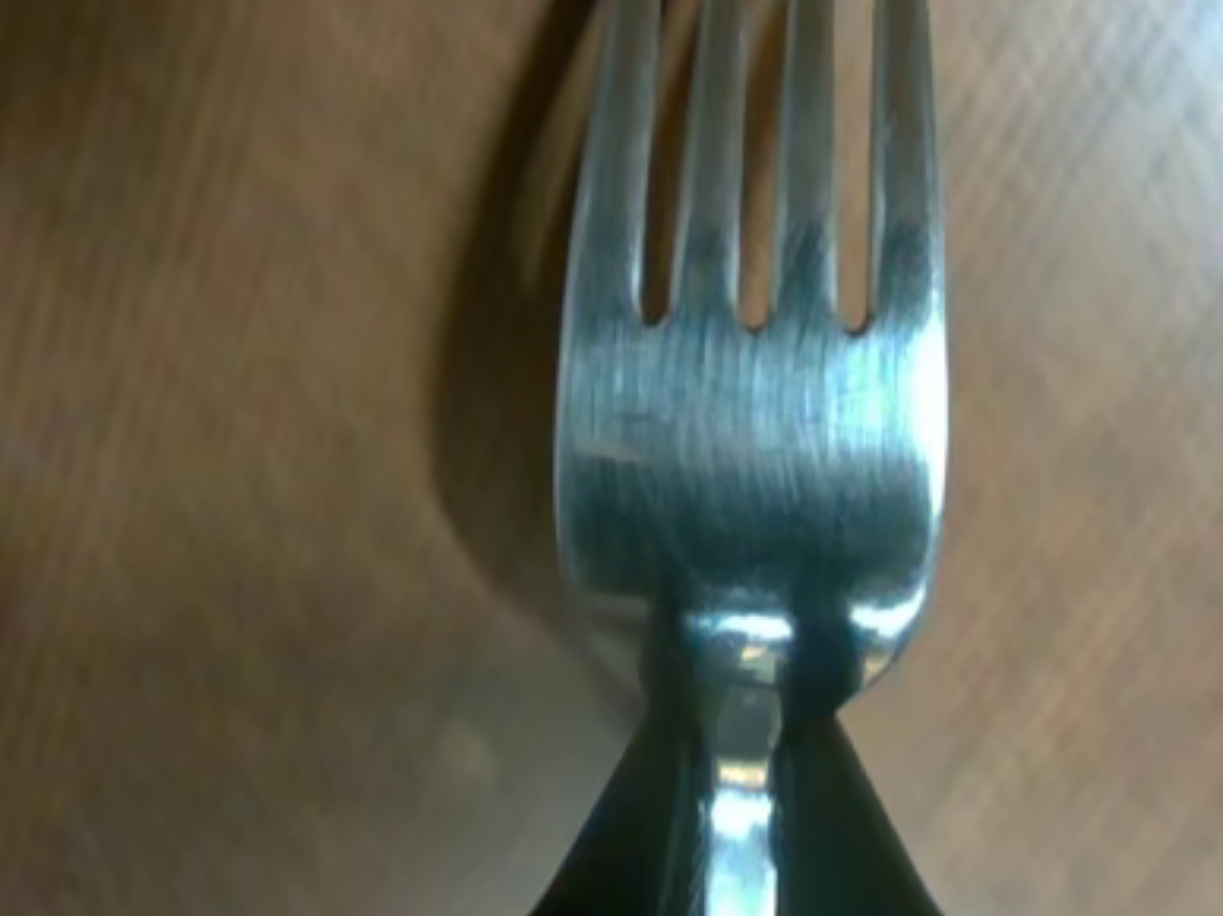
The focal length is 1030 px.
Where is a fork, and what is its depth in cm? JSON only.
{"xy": [747, 437], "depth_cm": 7.5}
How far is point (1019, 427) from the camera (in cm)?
8.8
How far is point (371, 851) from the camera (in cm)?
10.0
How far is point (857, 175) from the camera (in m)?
0.081
